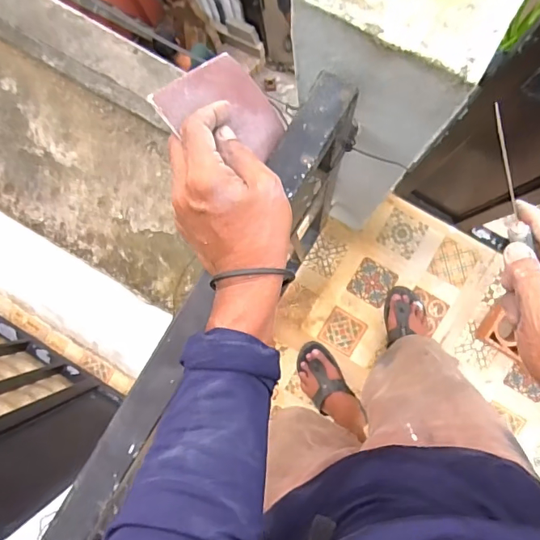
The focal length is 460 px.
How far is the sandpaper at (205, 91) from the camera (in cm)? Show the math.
Endpoints: (190, 70), (264, 163)
Real size ≈ 9.7 cm
Apparent size = √((264 − 190)² + (163 − 70)²) = 119 px
Depth = focal length × real size ÷ apparent size = 460 × 9.7 ÷ 119 = 37.5 cm
